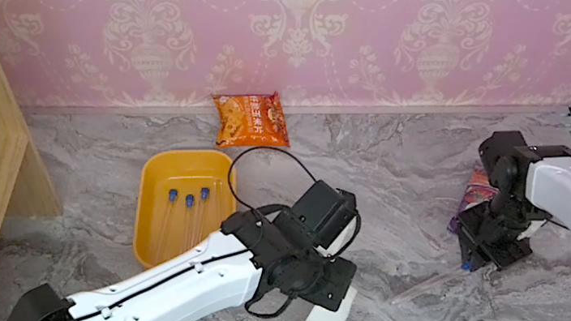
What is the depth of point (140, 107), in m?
1.262
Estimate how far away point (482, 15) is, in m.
1.088
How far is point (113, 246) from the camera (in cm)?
104.1
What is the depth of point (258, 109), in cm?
118.2
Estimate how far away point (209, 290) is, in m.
0.541
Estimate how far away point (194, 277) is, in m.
0.539
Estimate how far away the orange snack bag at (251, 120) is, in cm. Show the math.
Real size ≈ 13.9 cm
Edges: (216, 122), (286, 119)
Apparent size = sqrt((286 - 216)^2 + (122 - 119)^2) = 70 px
Focal length ≈ 600 px
Depth = focal length * real size / apparent size = 600 * 13.9 / 70 = 119.1 cm
